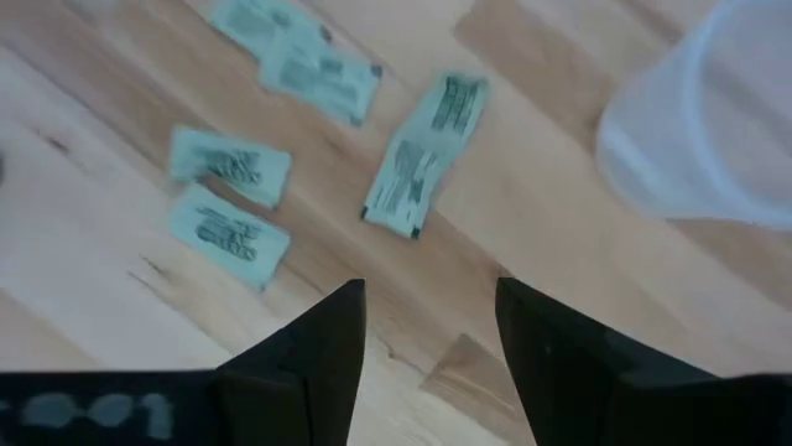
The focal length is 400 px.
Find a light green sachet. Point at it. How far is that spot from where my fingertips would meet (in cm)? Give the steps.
Where the fingertips would meet: at (435, 297), depth ≈ 11.0 cm
Light green sachet: at (243, 243), depth ≈ 21.5 cm
Ahead = object depth - fingertip depth = 21.5 - 11.0 = 10.5 cm
Right of the fingertips ≈ -9.4 cm
Down from the fingertips ≈ -1.0 cm
Total distance = sqrt(ahead^2 + right^2 + down^2) = sqrt(10.5^2 + (-9.4)^2 + (-1.0)^2) = 14.1 cm
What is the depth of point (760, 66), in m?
0.254
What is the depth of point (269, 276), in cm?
21.7
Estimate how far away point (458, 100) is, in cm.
22.9
